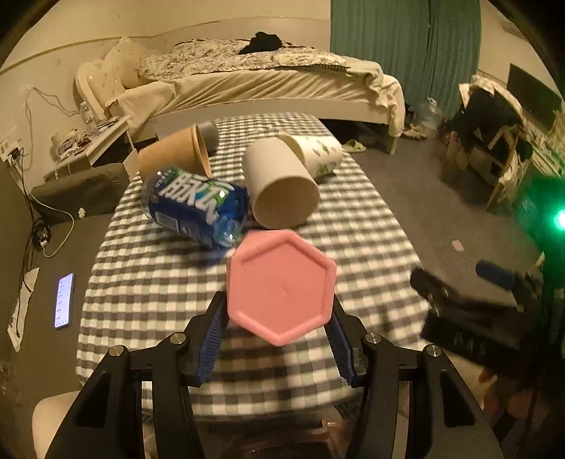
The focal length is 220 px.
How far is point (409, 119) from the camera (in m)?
2.21
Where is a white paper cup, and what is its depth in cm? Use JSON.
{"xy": [283, 191], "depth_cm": 20.2}
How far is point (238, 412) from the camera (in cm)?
12.5
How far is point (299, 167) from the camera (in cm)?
20.9
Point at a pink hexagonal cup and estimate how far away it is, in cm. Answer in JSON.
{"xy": [281, 281], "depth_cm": 8.9}
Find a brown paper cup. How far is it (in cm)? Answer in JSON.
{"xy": [183, 150], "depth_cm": 23.5}
